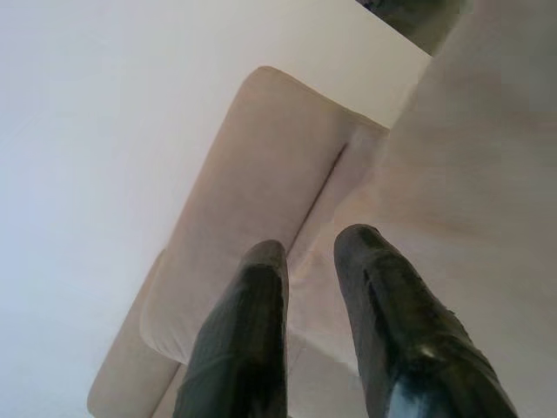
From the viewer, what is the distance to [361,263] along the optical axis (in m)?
0.08

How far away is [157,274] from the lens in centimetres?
74.6

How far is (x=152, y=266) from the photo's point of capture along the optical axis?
3.272 ft

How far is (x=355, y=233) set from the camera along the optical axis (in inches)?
3.71

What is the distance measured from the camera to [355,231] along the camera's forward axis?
0.315ft

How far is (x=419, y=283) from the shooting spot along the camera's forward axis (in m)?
0.07

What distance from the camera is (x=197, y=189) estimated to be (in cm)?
71.0

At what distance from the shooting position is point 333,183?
0.67 m
